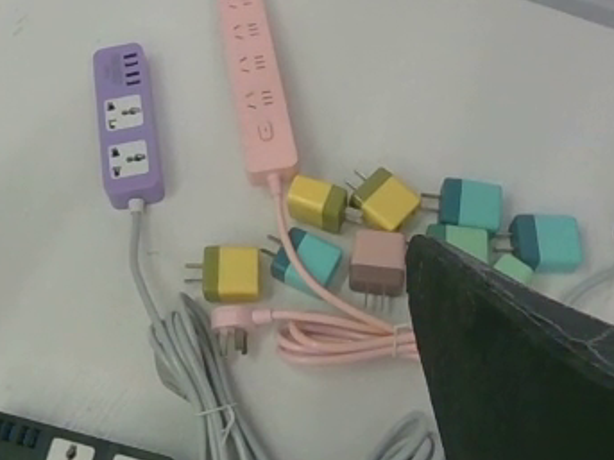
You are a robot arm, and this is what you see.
Work out how far the spot at (49,63) is from the camera's viewpoint. Use millimetres.
=> 739 mm
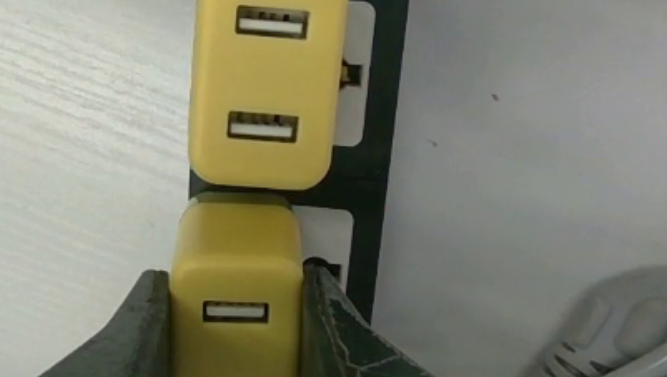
Work out how far the spot at (486,113) is from the camera's viewpoint. Use millimetres.
=> 204 mm
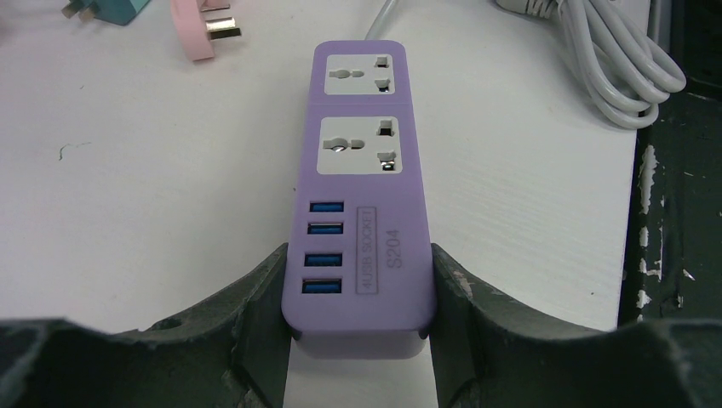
Work out how far the spot at (539,90) is from the camera's viewpoint. Use millimetres.
=> 232 mm
